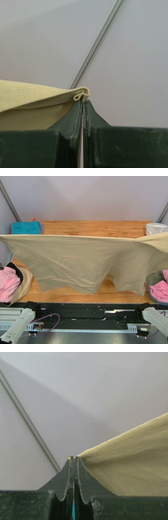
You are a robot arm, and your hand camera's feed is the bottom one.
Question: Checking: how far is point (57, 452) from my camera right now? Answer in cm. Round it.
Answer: Approximately 86 cm.

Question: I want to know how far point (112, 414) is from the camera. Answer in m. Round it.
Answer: 0.79 m, roughly.

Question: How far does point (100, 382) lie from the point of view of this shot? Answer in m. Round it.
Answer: It's 0.74 m away.

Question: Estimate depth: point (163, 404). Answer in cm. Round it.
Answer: It's 78 cm away.

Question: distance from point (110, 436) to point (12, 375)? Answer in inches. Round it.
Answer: They're about 21 in apart.

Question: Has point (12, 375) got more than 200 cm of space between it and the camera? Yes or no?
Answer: No

